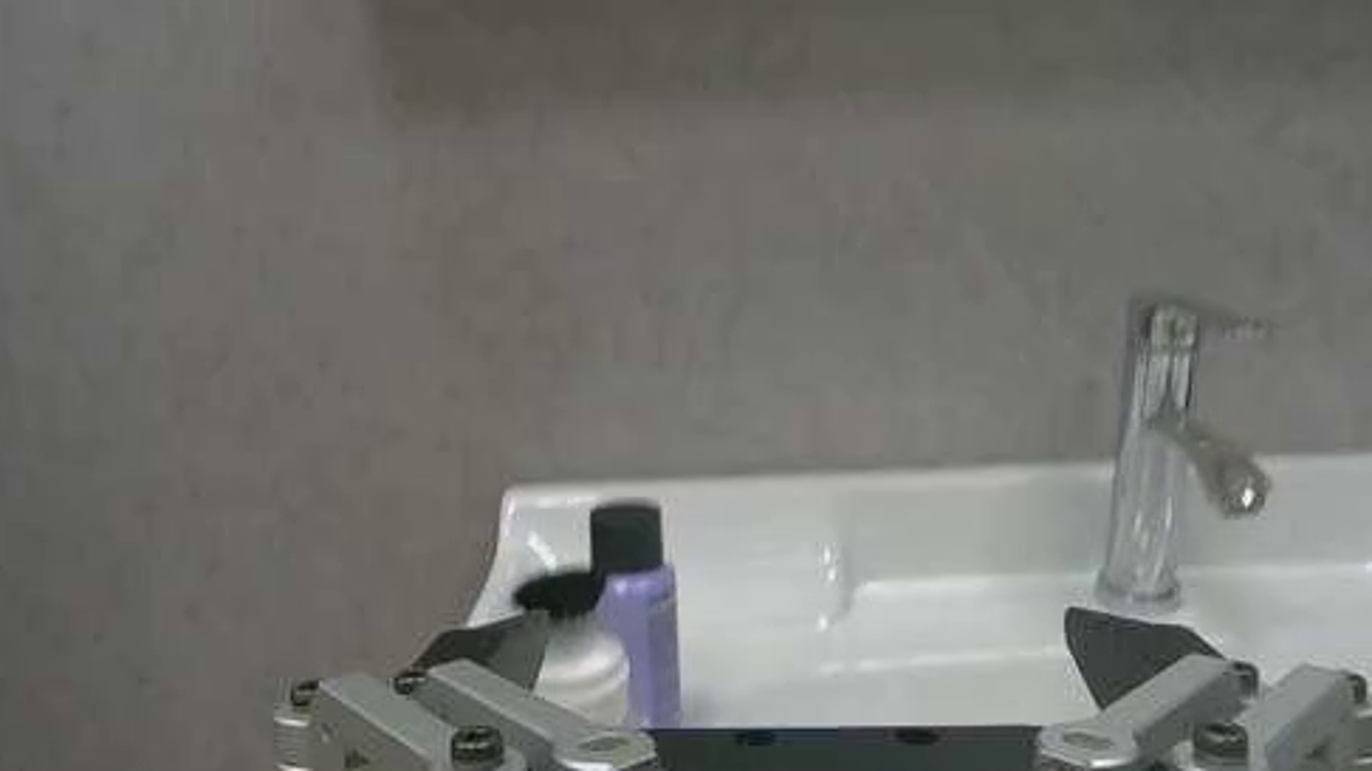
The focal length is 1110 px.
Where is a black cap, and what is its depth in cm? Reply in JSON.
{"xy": [625, 529], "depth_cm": 49.2}
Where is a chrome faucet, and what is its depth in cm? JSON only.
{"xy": [1164, 439], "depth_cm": 62.0}
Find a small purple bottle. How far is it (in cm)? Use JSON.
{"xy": [639, 608], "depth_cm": 49.2}
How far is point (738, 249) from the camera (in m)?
0.678
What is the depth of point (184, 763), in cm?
75.2
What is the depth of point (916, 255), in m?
0.683
